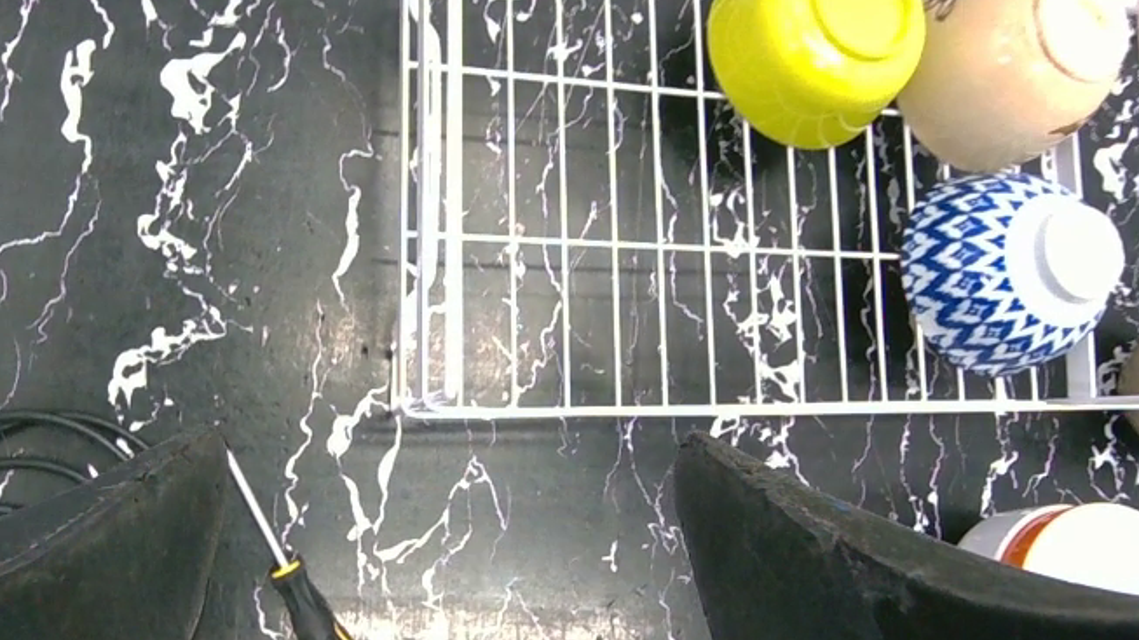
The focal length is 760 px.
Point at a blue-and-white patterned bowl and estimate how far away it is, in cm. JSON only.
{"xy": [1010, 251], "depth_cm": 37.8}
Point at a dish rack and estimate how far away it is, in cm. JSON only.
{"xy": [651, 260], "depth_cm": 43.2}
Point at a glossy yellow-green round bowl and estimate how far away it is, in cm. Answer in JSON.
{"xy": [815, 25], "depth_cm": 36.2}
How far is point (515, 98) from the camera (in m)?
0.42
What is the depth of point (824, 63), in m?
0.36
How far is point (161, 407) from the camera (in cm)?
36.5
